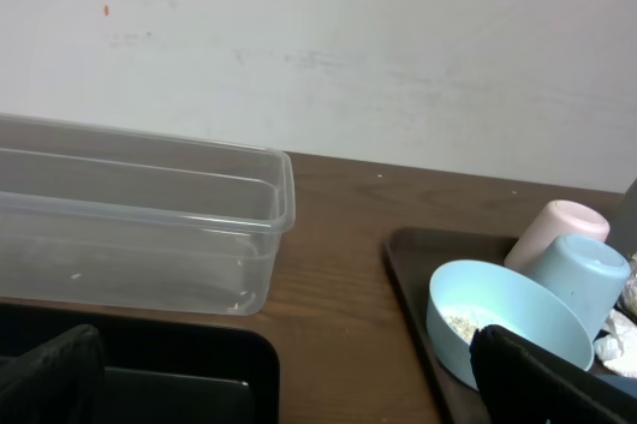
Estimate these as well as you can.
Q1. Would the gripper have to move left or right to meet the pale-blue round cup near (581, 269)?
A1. right

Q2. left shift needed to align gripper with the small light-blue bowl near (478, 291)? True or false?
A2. false

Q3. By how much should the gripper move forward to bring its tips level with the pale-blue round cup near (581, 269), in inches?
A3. 7.2 in

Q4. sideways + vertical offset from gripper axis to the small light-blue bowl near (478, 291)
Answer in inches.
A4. 6.7 in to the right, 5.9 in down

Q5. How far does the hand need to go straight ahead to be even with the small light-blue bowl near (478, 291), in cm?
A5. 21.2 cm

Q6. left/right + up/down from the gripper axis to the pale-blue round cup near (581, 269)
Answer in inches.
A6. 9.0 in to the right, 4.1 in down

